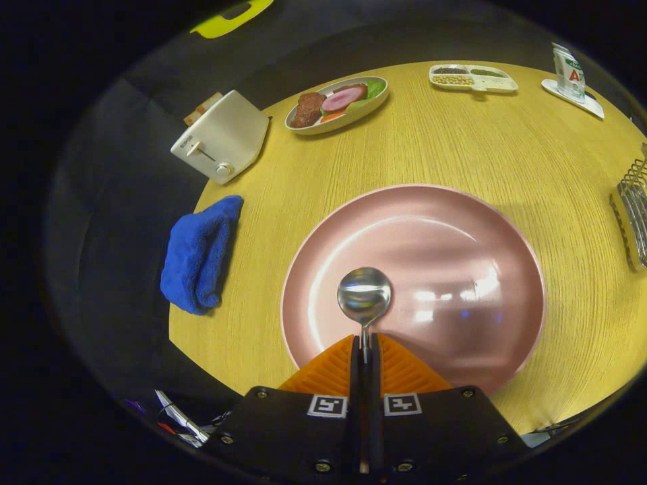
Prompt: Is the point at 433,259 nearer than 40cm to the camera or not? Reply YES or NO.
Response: YES

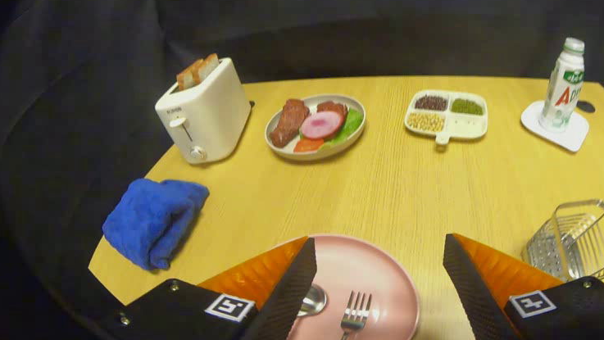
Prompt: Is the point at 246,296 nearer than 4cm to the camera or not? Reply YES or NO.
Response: NO

